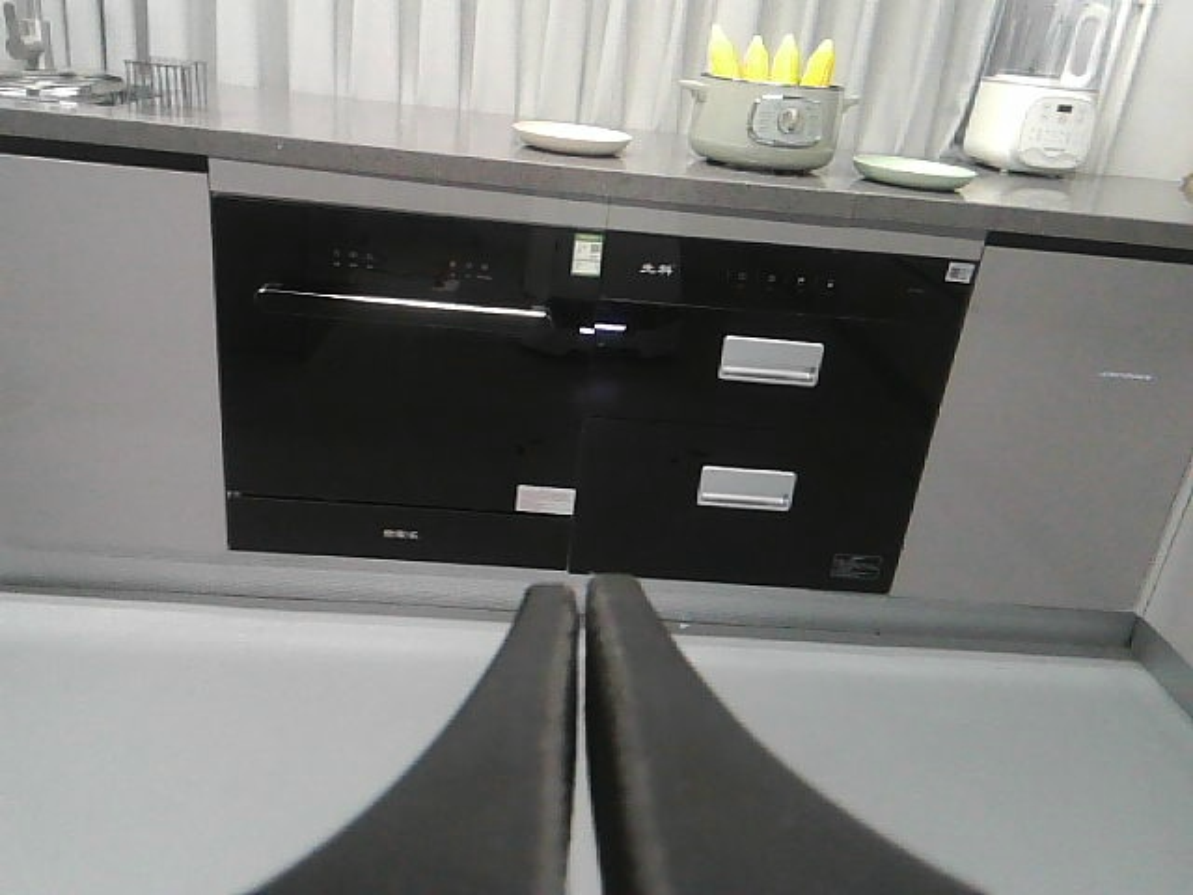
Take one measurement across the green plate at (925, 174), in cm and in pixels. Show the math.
True span: about 17.8 cm
Endpoints: (853, 165), (970, 181)
Apparent span = sqrt((970 - 853)^2 + (181 - 165)^2) = 118 px
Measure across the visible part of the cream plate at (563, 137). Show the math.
True span: about 17.7 cm
Endpoints: (516, 132), (627, 146)
Apparent span = sqrt((627 - 516)^2 + (146 - 132)^2) = 112 px
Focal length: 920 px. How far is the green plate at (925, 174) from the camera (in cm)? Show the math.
Distance from the camera = focal length * true span / apparent span = 920 * 17.8 / 118 = 138.8 cm
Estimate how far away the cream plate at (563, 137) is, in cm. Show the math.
Distance from the camera = focal length * true span / apparent span = 920 * 17.7 / 112 = 145.4 cm
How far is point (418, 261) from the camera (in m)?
1.410
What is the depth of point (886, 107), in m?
1.959
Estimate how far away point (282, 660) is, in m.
1.506
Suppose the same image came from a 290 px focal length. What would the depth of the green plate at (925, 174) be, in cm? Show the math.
Distance from the camera = focal length * true span / apparent span = 290 * 17.8 / 118 = 43.7 cm
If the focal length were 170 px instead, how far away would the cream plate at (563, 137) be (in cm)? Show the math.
Distance from the camera = focal length * true span / apparent span = 170 * 17.7 / 112 = 26.9 cm
